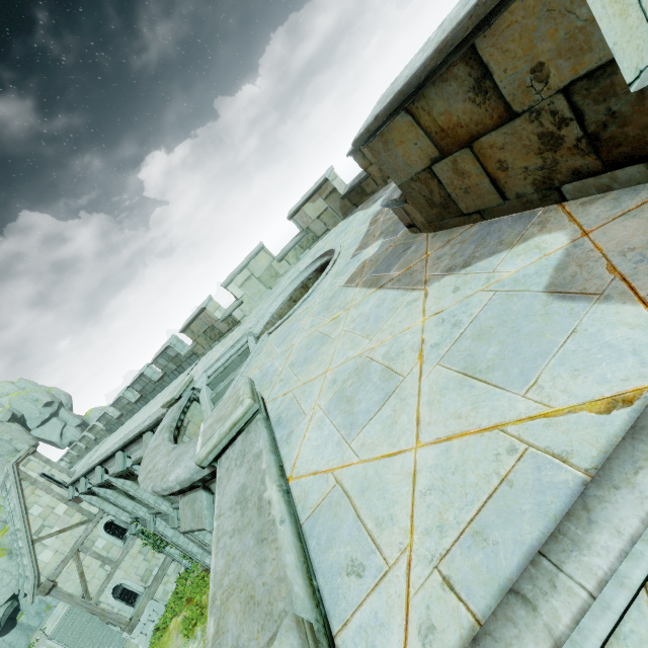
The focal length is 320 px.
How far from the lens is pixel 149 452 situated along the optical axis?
23.9ft

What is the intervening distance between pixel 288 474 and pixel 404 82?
10.9 feet

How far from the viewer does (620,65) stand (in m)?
1.68

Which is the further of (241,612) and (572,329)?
(241,612)

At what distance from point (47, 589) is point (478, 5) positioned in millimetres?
28720

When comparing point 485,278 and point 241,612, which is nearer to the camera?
point 241,612

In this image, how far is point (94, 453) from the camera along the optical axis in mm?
22297

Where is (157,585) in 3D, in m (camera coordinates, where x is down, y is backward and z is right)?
(17.44, -21.59, -11.10)

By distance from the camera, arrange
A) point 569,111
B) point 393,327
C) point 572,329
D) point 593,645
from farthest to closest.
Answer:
point 393,327, point 569,111, point 572,329, point 593,645

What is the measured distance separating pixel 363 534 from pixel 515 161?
111 inches

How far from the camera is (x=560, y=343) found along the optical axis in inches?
65.9

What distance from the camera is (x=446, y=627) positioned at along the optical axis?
3.95 ft

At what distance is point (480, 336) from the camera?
2150 mm

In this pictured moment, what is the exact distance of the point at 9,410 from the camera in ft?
141

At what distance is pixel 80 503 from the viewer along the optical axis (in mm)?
21062

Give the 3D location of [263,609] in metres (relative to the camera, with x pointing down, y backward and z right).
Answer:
(1.49, -1.69, -0.31)

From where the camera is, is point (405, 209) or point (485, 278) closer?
point (485, 278)

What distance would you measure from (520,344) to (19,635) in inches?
1828

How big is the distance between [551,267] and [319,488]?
7.08ft

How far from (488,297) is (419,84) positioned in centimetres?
175

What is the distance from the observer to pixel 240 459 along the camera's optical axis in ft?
10.6

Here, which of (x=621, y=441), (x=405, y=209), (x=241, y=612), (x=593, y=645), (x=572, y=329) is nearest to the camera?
(x=593, y=645)

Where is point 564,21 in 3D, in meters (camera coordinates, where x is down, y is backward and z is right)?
(-1.57, -1.69, 1.25)
